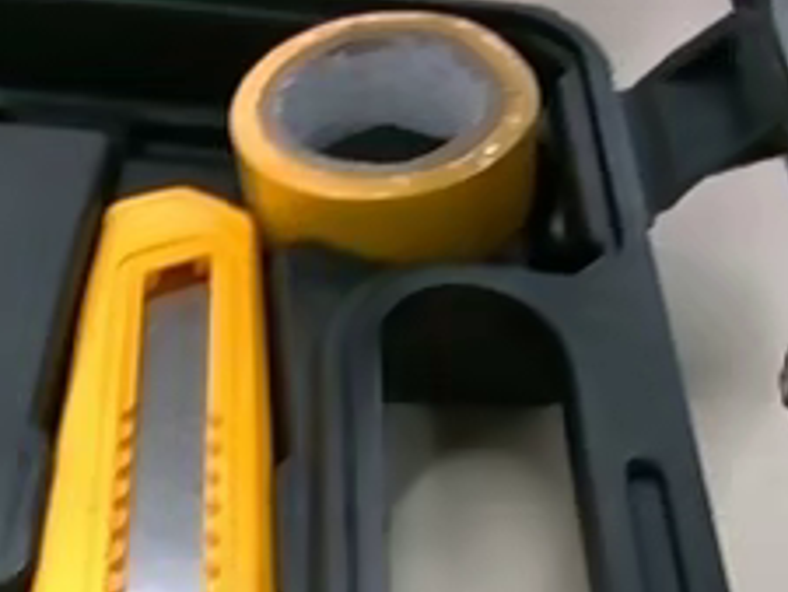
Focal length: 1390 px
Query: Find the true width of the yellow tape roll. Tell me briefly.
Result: Width-wise, the yellow tape roll comes in at 0.042 m.
